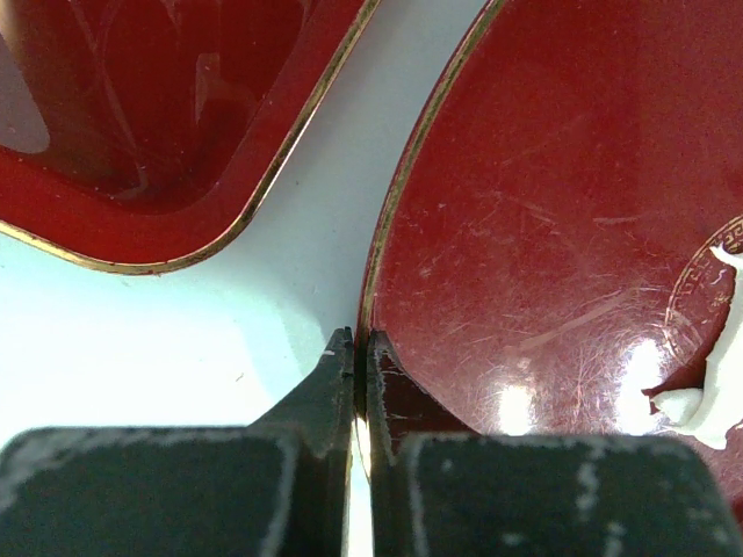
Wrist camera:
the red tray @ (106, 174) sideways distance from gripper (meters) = 0.063 to the left
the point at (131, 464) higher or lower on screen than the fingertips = lower
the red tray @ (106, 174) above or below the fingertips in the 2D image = above
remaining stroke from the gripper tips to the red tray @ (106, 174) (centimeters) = 1.6
